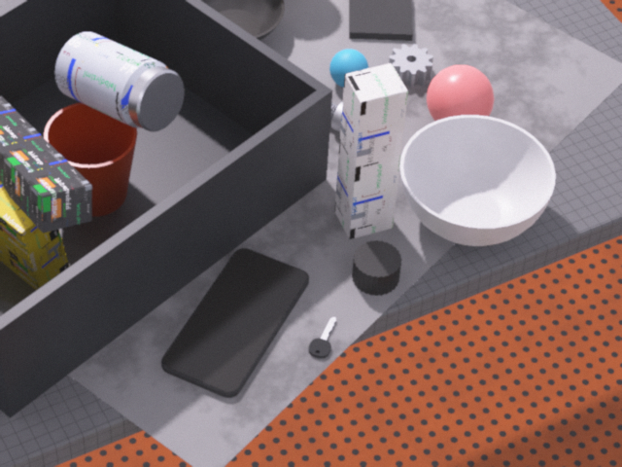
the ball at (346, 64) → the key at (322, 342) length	0.33 m
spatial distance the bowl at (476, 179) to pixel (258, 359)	0.31 m
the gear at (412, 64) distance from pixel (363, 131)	0.26 m
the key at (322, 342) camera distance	1.58 m
